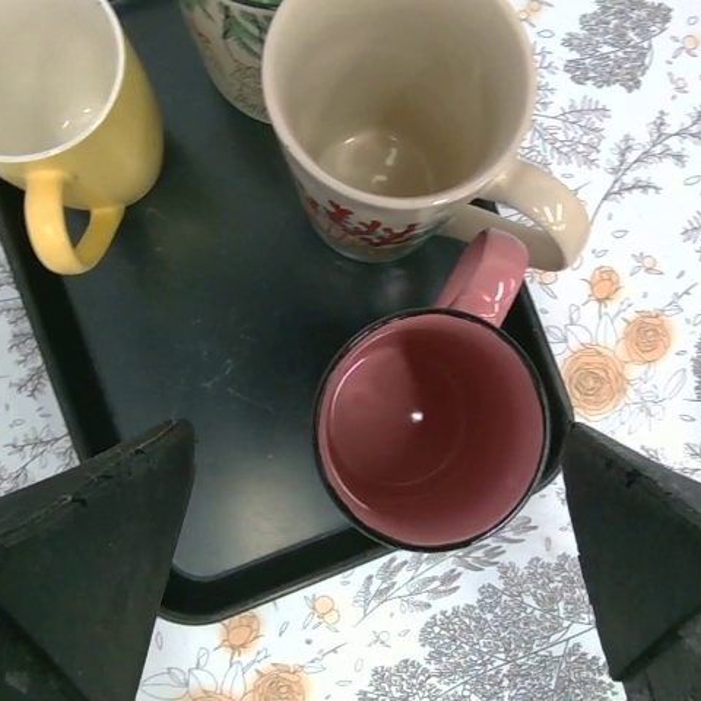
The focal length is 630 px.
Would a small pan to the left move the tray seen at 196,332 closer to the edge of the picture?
no
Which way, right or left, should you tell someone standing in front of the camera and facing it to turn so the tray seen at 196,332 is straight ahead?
right
